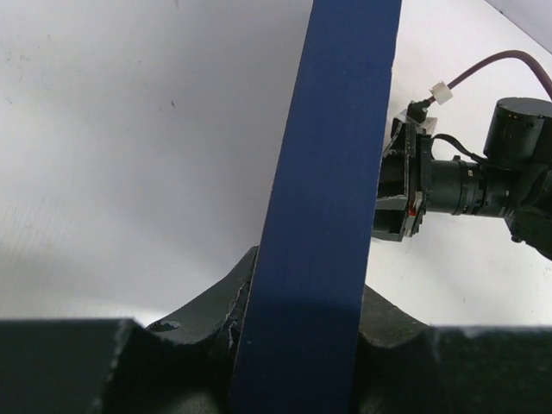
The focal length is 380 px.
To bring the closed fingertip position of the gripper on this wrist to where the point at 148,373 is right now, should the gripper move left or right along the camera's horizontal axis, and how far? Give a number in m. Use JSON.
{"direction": "left", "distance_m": 0.019}

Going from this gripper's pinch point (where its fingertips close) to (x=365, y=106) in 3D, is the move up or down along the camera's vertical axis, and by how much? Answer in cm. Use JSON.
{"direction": "up", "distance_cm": 4.3}

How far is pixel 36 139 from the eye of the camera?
0.332m

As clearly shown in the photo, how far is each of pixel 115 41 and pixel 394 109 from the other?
36.0 cm

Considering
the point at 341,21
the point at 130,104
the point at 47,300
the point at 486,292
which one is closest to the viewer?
the point at 341,21

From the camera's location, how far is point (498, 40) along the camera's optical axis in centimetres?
66.2

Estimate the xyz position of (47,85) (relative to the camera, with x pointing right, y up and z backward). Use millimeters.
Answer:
(-211, 111, -344)

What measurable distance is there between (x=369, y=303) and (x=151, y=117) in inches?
13.54

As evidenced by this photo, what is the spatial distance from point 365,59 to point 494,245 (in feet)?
1.839

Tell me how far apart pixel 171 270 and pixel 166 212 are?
2.20 inches

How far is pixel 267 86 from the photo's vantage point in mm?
437

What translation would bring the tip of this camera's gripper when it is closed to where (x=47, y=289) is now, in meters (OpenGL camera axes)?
(-0.196, -0.048, -0.161)

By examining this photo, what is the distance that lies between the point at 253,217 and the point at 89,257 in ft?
0.517

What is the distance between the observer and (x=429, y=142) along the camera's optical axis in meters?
0.390

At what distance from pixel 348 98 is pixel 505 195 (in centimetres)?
34.9

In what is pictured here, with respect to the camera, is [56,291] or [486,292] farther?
[486,292]

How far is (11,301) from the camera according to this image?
300 mm

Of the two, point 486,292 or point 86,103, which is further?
point 486,292

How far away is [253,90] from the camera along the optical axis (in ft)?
1.406

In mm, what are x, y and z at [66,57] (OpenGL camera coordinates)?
(-200, 142, -356)

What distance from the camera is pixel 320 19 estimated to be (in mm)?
86

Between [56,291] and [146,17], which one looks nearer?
[56,291]

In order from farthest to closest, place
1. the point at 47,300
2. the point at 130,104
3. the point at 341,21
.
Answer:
the point at 130,104
the point at 47,300
the point at 341,21

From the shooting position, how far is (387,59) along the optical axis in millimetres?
83

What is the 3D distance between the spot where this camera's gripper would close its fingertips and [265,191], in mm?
260

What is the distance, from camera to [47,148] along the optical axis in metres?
0.333

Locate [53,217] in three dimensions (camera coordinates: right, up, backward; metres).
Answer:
(-0.193, -0.010, -0.324)
